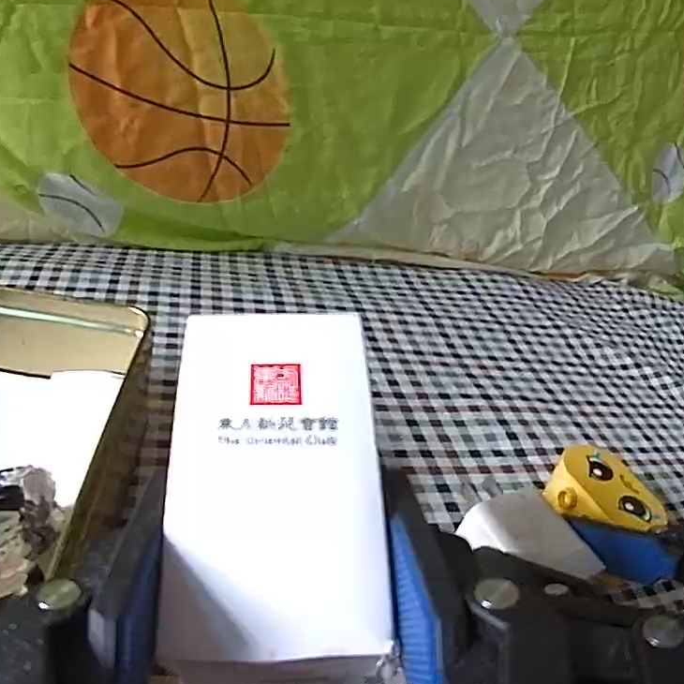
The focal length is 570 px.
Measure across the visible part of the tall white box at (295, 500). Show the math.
Actual size ≈ 3.9 cm
Opposite edges: (166, 502), (381, 500)
Apparent size = √((381 - 166)² + (502 - 500)²) = 215 px
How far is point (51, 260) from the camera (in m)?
0.383
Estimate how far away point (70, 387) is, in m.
0.252
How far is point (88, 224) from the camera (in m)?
0.403
